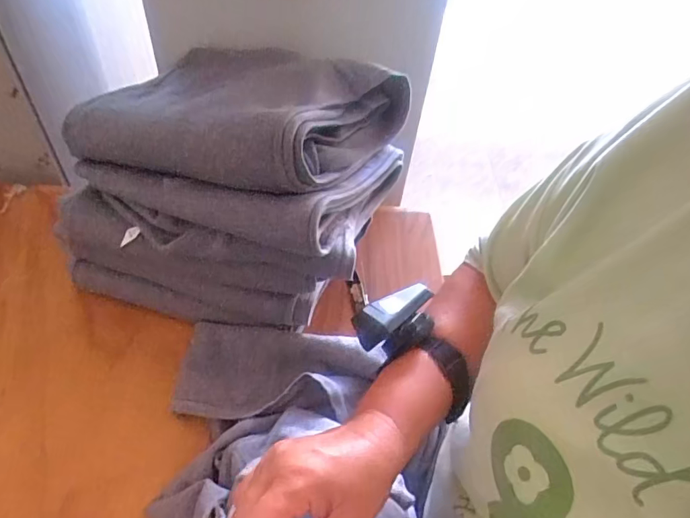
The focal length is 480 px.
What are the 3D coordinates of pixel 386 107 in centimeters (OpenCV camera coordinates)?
(4.5, -16.4, 52.3)

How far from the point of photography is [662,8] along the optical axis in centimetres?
73.8

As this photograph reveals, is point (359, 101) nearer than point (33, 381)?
Yes

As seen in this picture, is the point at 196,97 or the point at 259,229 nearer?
the point at 259,229

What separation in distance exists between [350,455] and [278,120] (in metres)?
0.286

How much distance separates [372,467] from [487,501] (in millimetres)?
70

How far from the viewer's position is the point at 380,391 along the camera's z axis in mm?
335

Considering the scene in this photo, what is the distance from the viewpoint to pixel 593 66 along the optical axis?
797 millimetres

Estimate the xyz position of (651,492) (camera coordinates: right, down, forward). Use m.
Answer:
(0.131, 0.100, 0.207)

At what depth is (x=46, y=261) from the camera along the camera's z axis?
0.649m

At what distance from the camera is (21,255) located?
2.133 ft

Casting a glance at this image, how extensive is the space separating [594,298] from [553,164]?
0.708 m

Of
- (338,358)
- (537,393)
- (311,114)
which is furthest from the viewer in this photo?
(338,358)

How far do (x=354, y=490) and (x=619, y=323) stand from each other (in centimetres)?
16.8

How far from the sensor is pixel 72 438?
1.740ft

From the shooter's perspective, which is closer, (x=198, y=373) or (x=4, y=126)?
(x=198, y=373)

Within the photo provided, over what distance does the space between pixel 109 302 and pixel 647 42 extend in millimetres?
900

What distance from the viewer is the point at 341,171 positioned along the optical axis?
0.493m

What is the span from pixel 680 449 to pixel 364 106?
0.409 m

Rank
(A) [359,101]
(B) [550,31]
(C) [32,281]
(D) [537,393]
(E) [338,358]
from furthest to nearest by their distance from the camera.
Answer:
(B) [550,31]
(C) [32,281]
(E) [338,358]
(A) [359,101]
(D) [537,393]

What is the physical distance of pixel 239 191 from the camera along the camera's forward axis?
1.505 ft

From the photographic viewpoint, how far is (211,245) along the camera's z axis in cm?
49.4

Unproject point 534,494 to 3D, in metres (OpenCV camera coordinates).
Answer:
(0.098, 0.122, 0.251)
